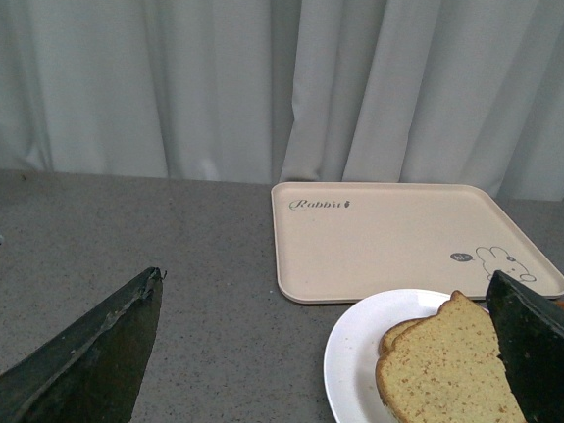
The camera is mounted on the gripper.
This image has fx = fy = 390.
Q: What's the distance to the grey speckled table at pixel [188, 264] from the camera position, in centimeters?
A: 50.6 cm
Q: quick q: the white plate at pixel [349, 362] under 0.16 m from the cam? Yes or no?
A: no
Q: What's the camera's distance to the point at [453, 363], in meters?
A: 0.329 m
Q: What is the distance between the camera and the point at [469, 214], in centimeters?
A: 65.2 cm
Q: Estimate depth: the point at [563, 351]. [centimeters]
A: 7.3 cm
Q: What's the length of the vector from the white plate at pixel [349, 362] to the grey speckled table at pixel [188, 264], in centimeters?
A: 23.9 cm
